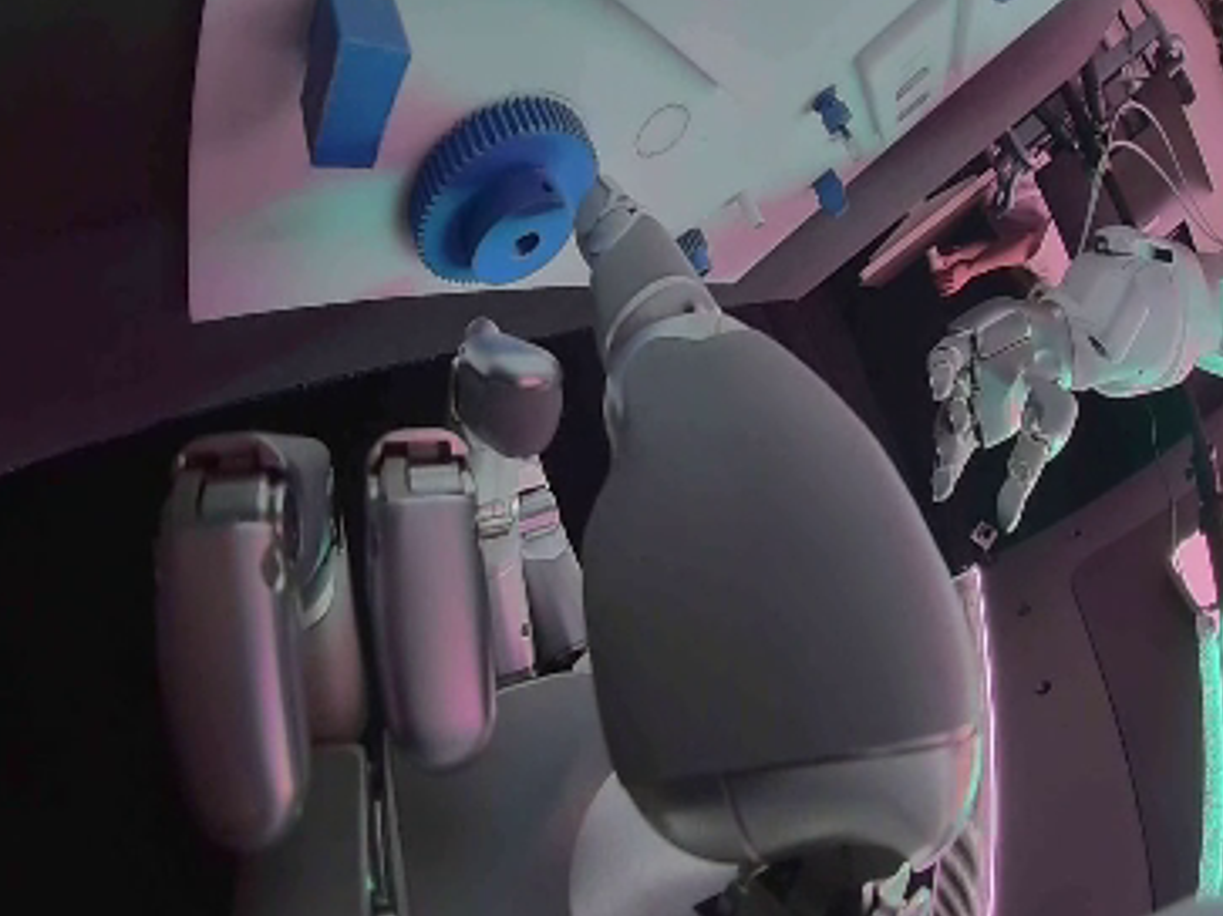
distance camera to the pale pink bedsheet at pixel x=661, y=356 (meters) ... pale pink bedsheet not found
can see the blue block ... yes
pixel of the gear ... x=507, y=186
